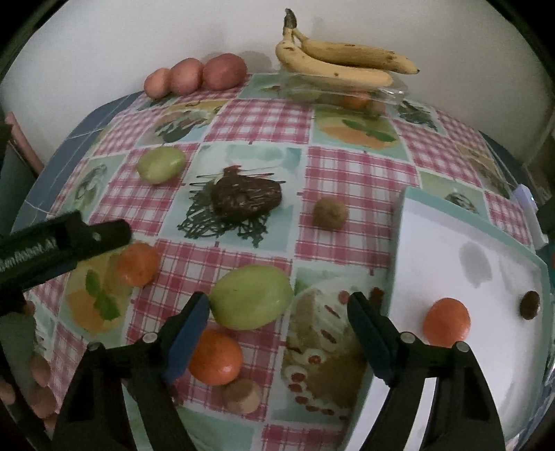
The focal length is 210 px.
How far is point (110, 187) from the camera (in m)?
0.211
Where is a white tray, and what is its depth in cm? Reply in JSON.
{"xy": [447, 251], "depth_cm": 15.3}
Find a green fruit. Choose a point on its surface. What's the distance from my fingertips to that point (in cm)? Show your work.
Where the fingertips would meet: pixel (278, 297), depth ≈ 12.9 cm
Green fruit: pixel (251, 295), depth ≈ 11.5 cm
Ahead = object depth − fingertip depth = 11.5 − 12.9 = -1.4 cm
Right of the fingertips ≈ -1.5 cm
Down from the fingertips ≈ -0.5 cm
Straight-line distance = √(ahead² + right² + down²) = √((-1.4)² + (-1.5)² + (-0.5)²) = 2.1 cm
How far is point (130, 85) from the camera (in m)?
0.362
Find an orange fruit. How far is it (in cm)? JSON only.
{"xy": [216, 360], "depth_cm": 10.5}
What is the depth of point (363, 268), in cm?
15.4
